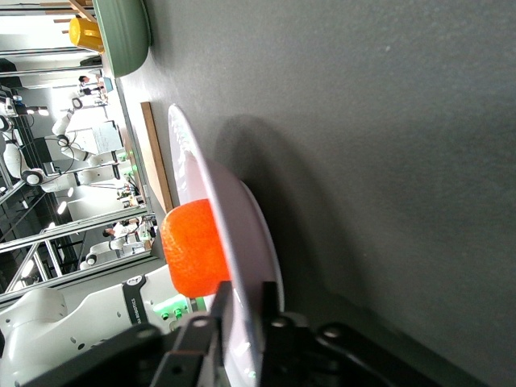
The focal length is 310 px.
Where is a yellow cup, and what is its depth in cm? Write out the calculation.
Pixel: (83, 31)
Opposite edges: (83, 48), (91, 21)
Apparent size = √((91 - 83)² + (48 - 21)²) = 28 px
True size ≈ 6.9 cm
Depth = focal length × true size / apparent size = 310 × 6.9 / 28 = 76.4 cm
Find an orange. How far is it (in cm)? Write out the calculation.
Pixel: (192, 247)
Opposite edges: (180, 205), (205, 295)
Apparent size = √((205 - 180)² + (295 - 205)²) = 93 px
True size ≈ 6.2 cm
Depth = focal length × true size / apparent size = 310 × 6.2 / 93 = 20.7 cm
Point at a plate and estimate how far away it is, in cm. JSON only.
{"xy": [244, 246], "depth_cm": 14.4}
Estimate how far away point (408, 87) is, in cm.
8.5
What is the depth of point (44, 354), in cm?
62.5
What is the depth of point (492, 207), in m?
0.072
